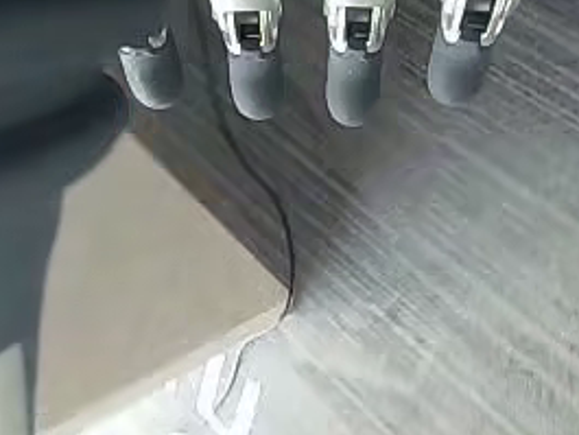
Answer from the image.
Q: Depth order question: does the spot at (534, 36) come after the spot at (446, 184) going away from the camera? (Y/N)
A: N
Q: Which is further into the scene, the spot at (538, 250) or the spot at (379, 134)?
A: the spot at (379, 134)
Q: depth of the spot at (518, 322)
A: 0.896 m
Q: Compute the depth of the spot at (547, 304) in camera coordinates.
A: 0.851 m
Q: What distance is there between the spot at (390, 414) and the spot at (379, 134)?
A: 0.502 m
Q: Depth to the spot at (390, 414), please.
A: 1.181 m
Q: What distance is there between the spot at (547, 304) and the spot at (518, 322)?
A: 0.057 m
